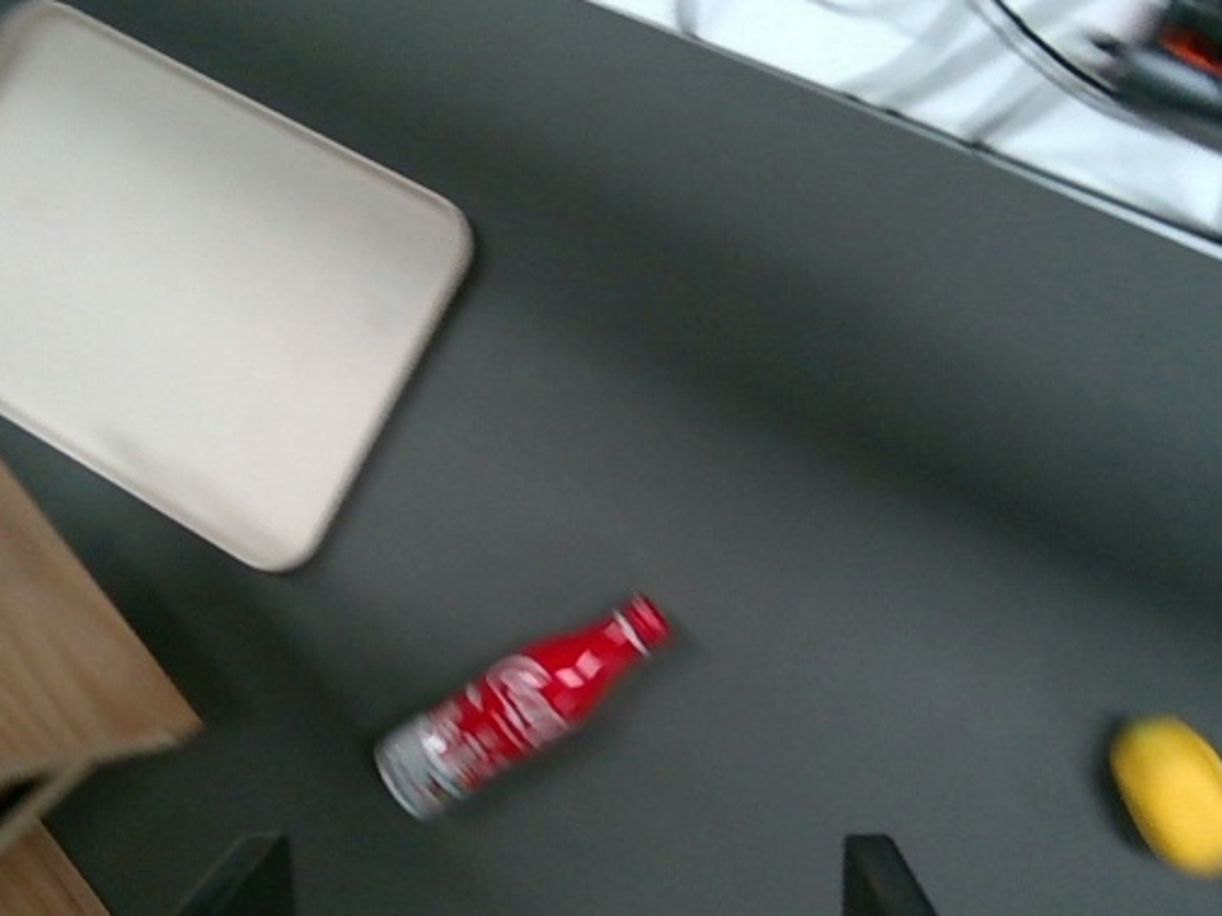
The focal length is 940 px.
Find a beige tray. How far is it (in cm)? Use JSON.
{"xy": [163, 275], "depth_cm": 63.7}
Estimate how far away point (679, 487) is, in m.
0.583
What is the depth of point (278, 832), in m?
0.608
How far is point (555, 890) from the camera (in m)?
0.581
